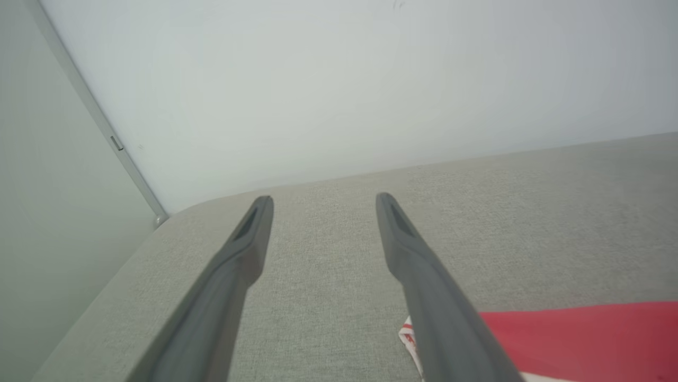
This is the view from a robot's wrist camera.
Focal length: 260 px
Which has the larger depth value, the surface at x=438, y=301 or the surface at x=250, y=72?
The surface at x=250, y=72

How much distance separates the camera from the surface at x=412, y=211 in centimeters?
~33.6 cm

Let me check the distance from the surface at x=199, y=85 to the surface at x=503, y=317. Measure in centimeters.
~63.5 cm

what depth is the surface at x=503, y=317 at
Measure in centimeters.
~20.3 cm

If I'm looking through this camera, how far away is the surface at x=442, y=215 in centimeters?
~31.8 cm

